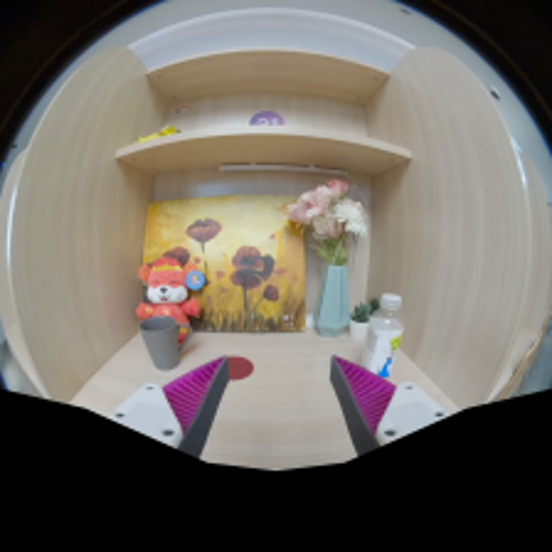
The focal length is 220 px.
Query: Depth of the orange-and-white plush toy at 163,294 from the viewer?
Result: The orange-and-white plush toy at 163,294 sits about 18.8 inches away.
Query: From where this photo was taken, how far away is the point at 156,343?
Result: Maybe 14.4 inches.
Query: Distance of the light wooden shelf at 259,149 from camera < 8 inches?
Result: no
Query: Which has the larger distance to the camera, the pale wooden desktop at 272,370 or the point at 250,449?
Result: My answer is the pale wooden desktop at 272,370.
Query: The small white bottle at 385,333 to the pale wooden desktop at 272,370, how far?
Result: Roughly 9.7 inches in a straight line.
Query: Can you see whether the orange ground at 227,262 or the dark pink cup at 163,346 is farther from the camera?
Result: That would be the orange ground.
Query: I need to know which is nearer the camera, the point at 104,361 or the point at 289,328.
Result: That's the point at 104,361.
